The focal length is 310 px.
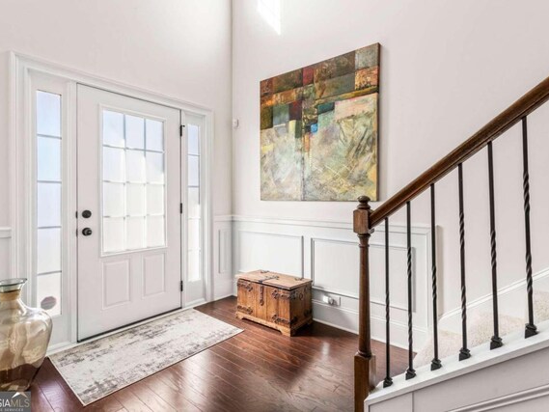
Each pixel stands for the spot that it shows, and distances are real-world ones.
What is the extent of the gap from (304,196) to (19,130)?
2306 mm

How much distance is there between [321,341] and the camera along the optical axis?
8.50ft

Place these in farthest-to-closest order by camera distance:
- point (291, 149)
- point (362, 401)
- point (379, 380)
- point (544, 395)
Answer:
1. point (291, 149)
2. point (379, 380)
3. point (362, 401)
4. point (544, 395)

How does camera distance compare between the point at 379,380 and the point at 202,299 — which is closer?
the point at 379,380

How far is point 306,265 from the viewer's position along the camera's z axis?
3069 mm

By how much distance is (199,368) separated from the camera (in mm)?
2188

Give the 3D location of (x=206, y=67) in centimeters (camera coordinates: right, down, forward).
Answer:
(-75, -155, 350)

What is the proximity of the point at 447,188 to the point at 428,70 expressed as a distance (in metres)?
0.90

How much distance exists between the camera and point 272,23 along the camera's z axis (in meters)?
3.31

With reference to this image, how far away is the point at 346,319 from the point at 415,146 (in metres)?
1.60

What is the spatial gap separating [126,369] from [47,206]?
137 centimetres

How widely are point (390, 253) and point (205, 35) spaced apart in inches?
118

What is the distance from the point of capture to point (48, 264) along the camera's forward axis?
2469 mm

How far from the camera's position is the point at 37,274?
2397mm

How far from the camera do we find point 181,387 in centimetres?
198

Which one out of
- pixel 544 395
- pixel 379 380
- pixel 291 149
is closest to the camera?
pixel 544 395

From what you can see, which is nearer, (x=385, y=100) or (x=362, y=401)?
(x=362, y=401)

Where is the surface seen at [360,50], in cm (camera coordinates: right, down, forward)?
(73, -132, 265)

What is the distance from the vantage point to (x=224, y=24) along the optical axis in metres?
3.66

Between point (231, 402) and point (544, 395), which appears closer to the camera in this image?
point (544, 395)

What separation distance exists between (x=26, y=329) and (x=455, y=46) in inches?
133

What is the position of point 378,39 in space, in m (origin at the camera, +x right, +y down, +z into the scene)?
(0.87, -1.39, 2.59)

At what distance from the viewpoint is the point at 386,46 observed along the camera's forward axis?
2.55m
